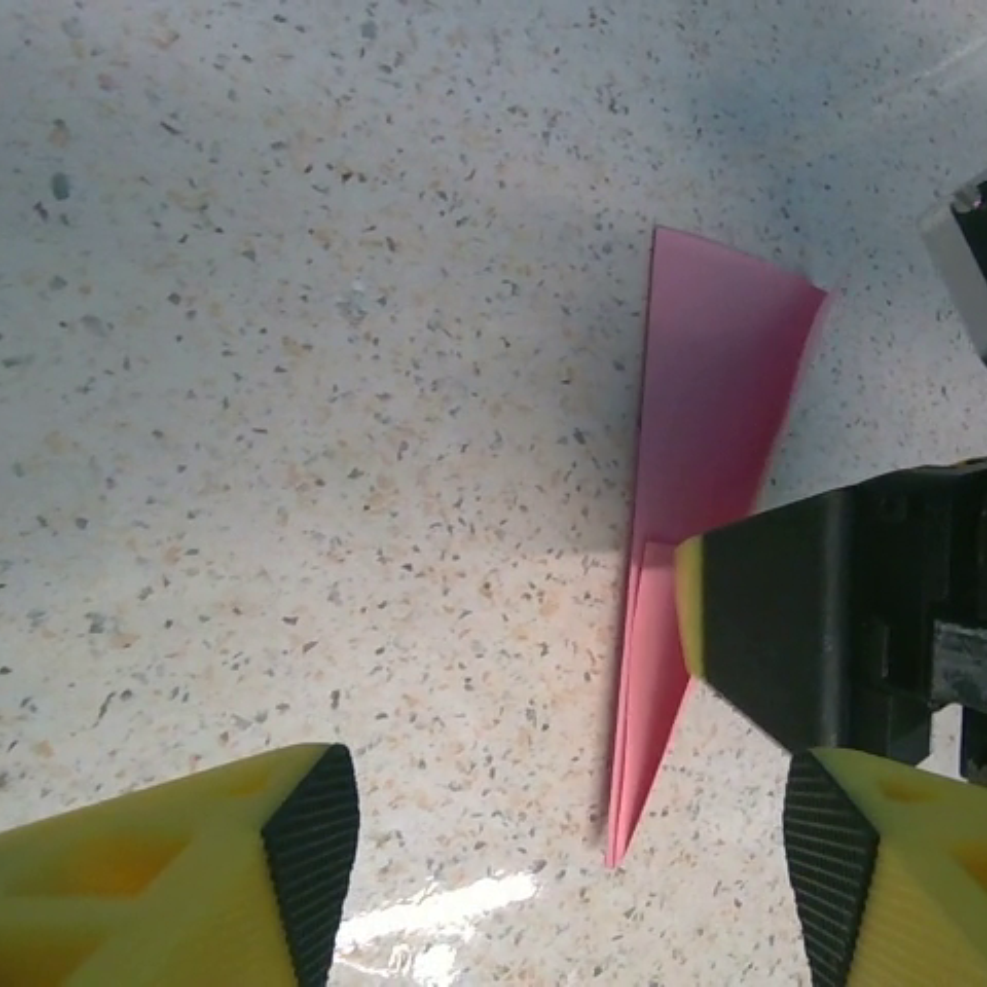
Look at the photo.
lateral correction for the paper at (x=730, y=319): right
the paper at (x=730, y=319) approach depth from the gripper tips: 0.198 metres
